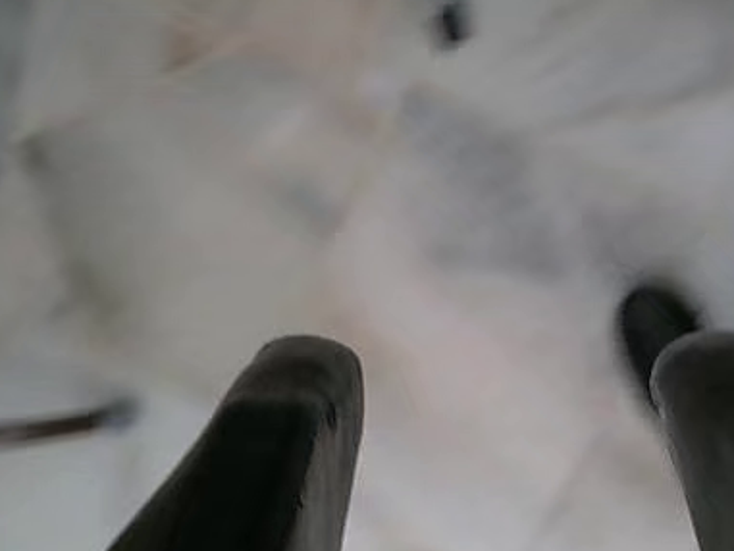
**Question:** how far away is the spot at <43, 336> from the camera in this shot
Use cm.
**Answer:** 85.3 cm

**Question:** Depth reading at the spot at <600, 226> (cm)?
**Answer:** 61.1 cm

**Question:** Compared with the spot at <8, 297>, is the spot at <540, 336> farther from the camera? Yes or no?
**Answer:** no

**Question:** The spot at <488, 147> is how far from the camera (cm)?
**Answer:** 63.7 cm

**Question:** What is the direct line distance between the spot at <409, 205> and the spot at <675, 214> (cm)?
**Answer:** 21.6 cm

